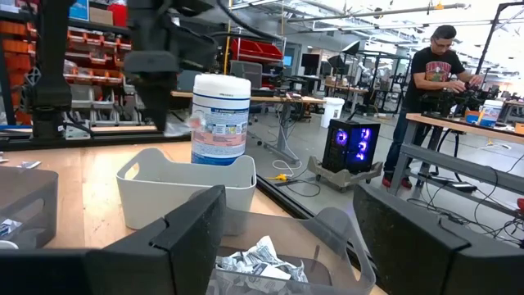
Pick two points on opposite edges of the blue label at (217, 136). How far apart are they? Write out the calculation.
Physical size ≈ 10.6 cm
Edges: (215, 164), (220, 109)
Size in the image = sqrt((220 - 215)^2 + (164 - 109)^2) = 55 px
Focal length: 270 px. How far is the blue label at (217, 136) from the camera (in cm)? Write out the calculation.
Depth = focal length * physical size / size in the image = 270 * 10.6 / 55 = 52.0 cm
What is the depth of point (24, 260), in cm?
3.5
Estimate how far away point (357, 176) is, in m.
2.837
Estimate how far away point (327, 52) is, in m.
5.551
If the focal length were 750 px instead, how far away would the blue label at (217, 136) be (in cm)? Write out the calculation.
Depth = focal length * physical size / size in the image = 750 * 10.6 / 55 = 144.5 cm
